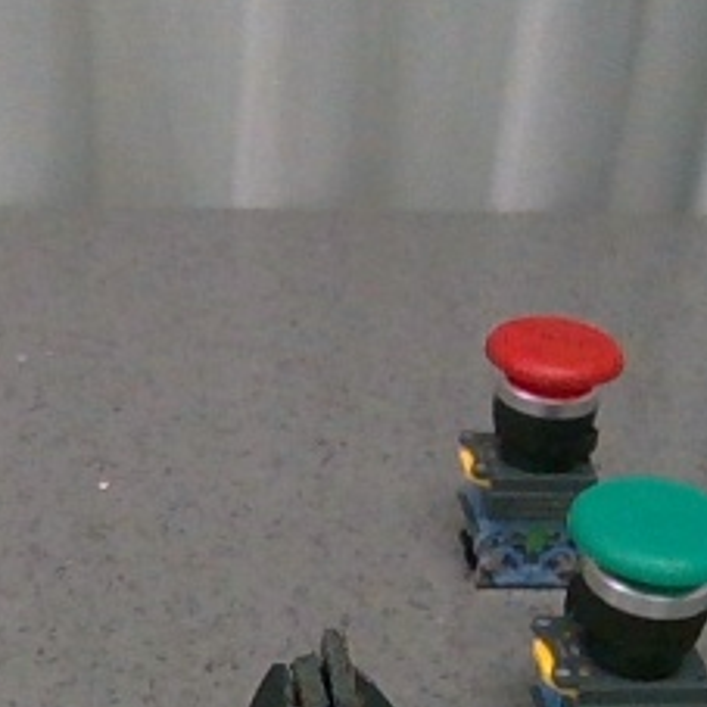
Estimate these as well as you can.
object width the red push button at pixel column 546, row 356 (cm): 4
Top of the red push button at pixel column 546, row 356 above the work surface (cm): 8
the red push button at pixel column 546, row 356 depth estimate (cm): 34
